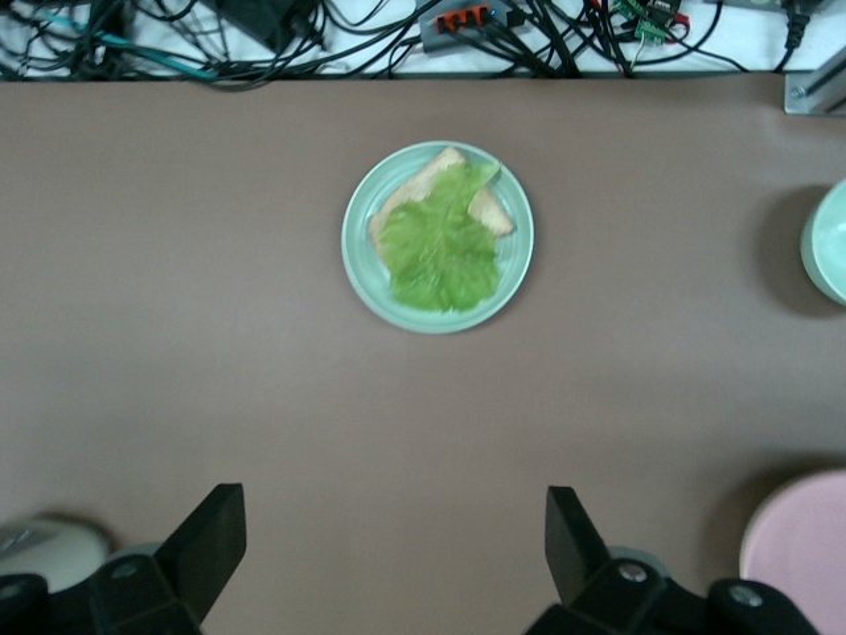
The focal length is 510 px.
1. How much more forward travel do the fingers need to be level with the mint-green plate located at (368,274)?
380 millimetres
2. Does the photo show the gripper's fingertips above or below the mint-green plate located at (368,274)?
below
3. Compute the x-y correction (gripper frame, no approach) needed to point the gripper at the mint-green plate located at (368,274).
left: 52 millimetres, up: 80 millimetres
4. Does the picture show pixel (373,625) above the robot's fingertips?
no
